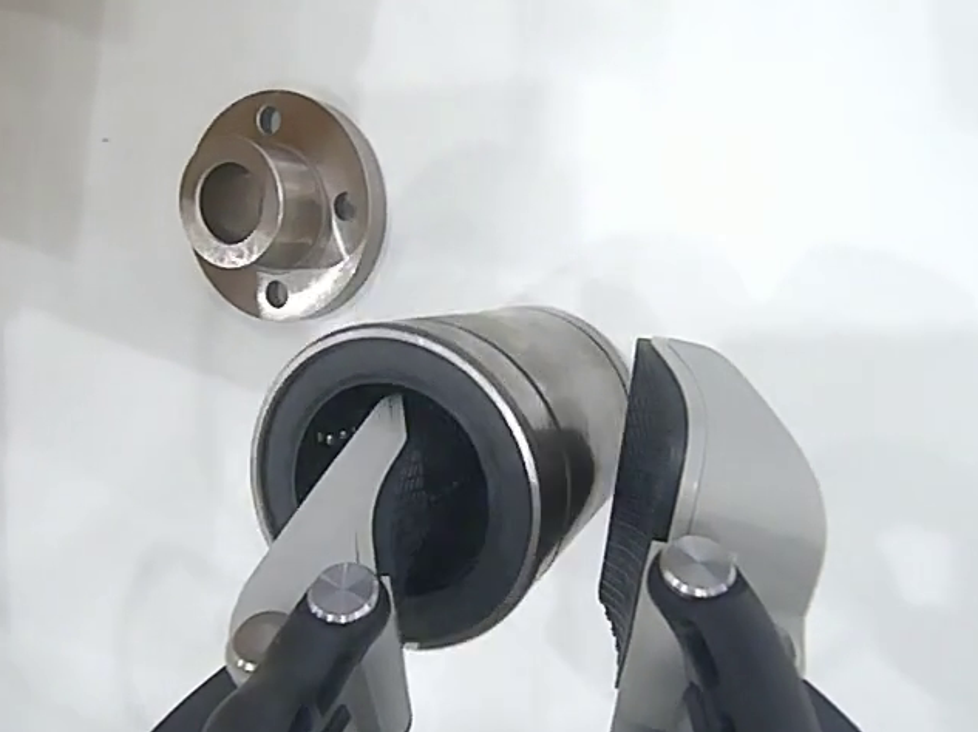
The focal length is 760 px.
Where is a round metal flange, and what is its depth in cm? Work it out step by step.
Location: (281, 207)
Edge pixels: (242, 99), (327, 312)
Apparent span = √((327 − 242)² + (312 − 99)²) = 229 px
Physical span ≈ 5.6 cm
Depth = focal length × physical span ÷ apparent span = 760 × 5.6 ÷ 229 = 18.6 cm
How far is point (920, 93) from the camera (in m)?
0.143
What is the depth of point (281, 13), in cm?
18.7
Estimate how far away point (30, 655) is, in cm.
25.6
